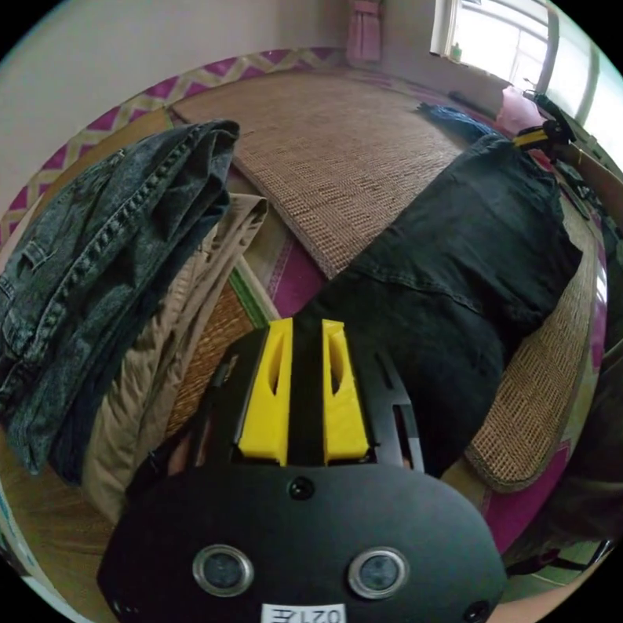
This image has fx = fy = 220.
> Which is closer to the camera if you compare point 445,172 and point 475,344?
point 475,344
> How far from point 388,153 is point 432,194 in cm? Leave out the unit.
18.9
> From where the camera is, is point 302,291 the more distant one compared to point 388,153?
No.
> Report the depth value at point 332,274. [cm] Leave out the unit.
29.5
> From the camera, how far is point 432,194 in cm? Leave out the unit.
35.9
